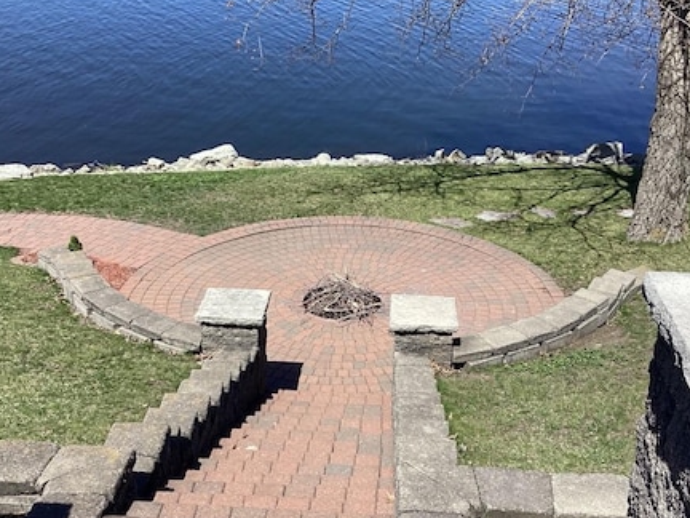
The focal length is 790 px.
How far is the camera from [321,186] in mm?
15076

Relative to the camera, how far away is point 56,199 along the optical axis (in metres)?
14.7

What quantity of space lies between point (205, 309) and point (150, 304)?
230 cm

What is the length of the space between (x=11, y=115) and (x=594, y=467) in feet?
79.6

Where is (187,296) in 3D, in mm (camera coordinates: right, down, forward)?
(-2150, 517, 10823)

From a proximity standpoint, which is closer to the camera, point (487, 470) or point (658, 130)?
point (487, 470)

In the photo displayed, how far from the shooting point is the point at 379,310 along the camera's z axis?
10526mm

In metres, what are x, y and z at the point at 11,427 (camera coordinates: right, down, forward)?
(-2.83, 1.43, 6.68)

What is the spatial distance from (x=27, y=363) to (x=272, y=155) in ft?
52.6

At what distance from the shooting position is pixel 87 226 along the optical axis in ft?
43.8

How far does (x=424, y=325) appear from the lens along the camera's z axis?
8.35 m

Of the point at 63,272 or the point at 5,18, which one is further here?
the point at 5,18

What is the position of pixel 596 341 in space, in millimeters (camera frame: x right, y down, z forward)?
(3005, 986, 9456)

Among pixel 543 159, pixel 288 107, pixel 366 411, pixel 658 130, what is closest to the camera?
pixel 366 411

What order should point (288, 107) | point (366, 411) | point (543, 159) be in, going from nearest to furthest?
point (366, 411) < point (543, 159) < point (288, 107)

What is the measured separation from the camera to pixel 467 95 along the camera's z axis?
93.0 feet

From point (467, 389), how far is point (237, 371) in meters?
2.39

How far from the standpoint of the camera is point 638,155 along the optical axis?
1708 cm

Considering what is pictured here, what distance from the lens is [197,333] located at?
901 cm

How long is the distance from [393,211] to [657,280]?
35.9ft

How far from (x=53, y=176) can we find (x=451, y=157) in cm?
851

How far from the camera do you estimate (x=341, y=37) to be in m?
32.3

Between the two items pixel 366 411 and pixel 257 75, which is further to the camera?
pixel 257 75
